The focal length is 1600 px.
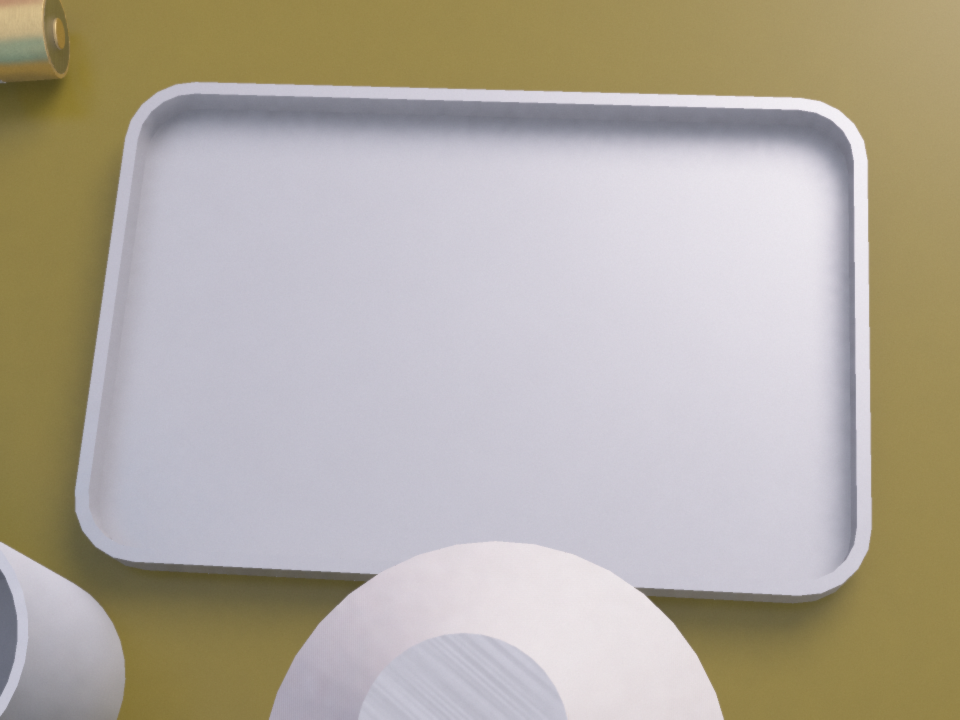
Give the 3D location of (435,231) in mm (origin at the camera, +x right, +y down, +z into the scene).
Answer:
(-16, -47, 580)

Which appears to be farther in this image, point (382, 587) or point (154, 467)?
point (154, 467)

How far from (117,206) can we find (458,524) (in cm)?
16.9

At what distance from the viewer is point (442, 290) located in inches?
22.53

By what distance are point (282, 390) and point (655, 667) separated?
0.302 meters

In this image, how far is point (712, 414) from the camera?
55.2 cm

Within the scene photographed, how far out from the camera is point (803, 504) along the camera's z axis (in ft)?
1.772

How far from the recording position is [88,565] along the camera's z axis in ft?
1.814

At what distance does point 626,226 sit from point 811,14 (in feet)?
0.365

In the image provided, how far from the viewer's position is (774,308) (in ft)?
1.844

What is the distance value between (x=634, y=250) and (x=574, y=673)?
1.081ft

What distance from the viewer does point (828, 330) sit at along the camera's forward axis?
21.99 inches

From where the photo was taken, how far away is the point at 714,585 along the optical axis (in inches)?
20.53

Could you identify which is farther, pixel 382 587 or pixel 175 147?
pixel 175 147

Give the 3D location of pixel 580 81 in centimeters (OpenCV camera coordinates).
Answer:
(3.8, -10.4, 59.8)

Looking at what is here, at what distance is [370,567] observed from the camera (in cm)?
53.1
